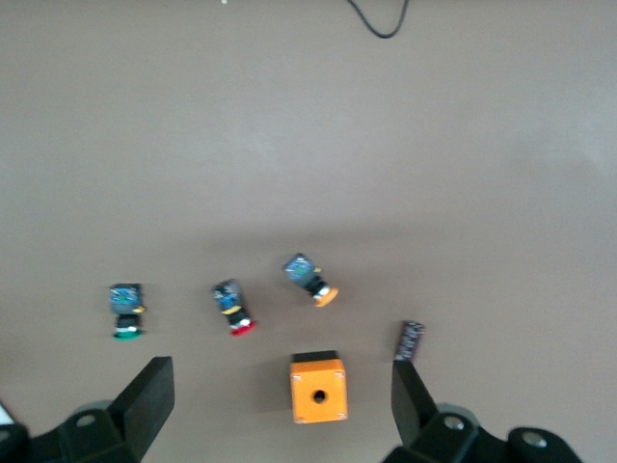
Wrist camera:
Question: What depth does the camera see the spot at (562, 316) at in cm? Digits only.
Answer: 60.4

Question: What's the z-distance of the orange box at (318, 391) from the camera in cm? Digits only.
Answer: 54.1

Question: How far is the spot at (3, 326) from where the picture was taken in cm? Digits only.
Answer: 54.5

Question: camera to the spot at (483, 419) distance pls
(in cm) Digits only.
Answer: 62.0

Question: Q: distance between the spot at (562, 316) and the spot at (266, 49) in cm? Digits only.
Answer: 62.1

